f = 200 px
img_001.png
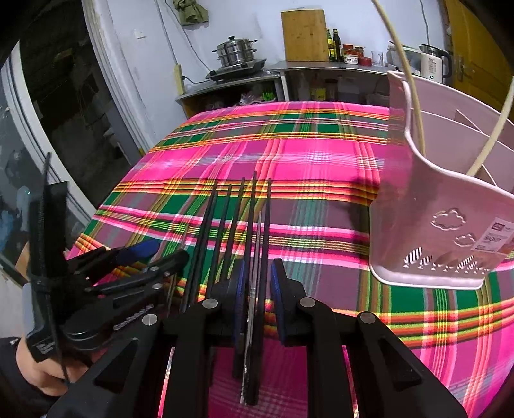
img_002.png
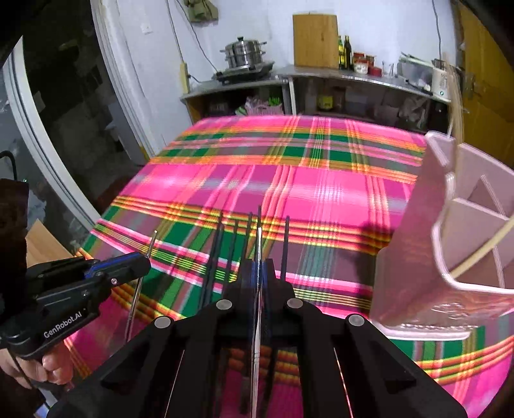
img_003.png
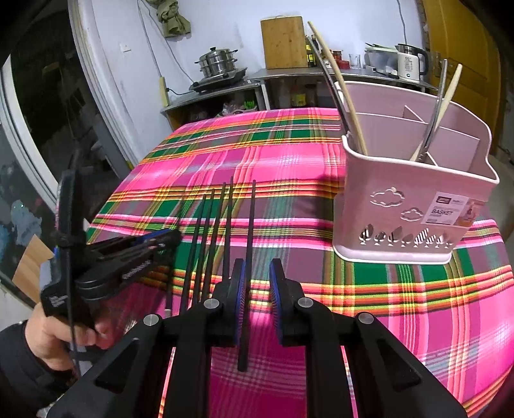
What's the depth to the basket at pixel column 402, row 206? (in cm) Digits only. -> 11.4
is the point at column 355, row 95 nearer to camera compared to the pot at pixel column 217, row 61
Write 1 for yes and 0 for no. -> 1
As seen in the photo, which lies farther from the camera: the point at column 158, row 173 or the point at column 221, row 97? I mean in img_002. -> point at column 221, row 97
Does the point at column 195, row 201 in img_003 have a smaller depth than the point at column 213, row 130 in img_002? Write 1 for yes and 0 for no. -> 1
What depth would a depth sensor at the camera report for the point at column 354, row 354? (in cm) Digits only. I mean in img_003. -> 5.7
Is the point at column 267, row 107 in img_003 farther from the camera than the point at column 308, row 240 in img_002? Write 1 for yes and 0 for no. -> 1
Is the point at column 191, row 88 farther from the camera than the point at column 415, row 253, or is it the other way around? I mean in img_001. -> point at column 191, row 88
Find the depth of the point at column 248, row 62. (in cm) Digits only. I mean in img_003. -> 122.6
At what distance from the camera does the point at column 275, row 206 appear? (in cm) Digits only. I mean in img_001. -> 21.7
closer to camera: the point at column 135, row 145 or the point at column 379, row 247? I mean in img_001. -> point at column 379, row 247
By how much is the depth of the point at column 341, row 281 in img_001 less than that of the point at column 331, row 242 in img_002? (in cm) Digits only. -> 6.0
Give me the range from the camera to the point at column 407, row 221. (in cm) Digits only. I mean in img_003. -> 12.2
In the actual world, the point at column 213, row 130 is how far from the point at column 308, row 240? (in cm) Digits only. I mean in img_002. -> 40.5
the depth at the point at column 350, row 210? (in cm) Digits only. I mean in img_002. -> 22.7
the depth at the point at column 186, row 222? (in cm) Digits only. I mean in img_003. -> 26.0
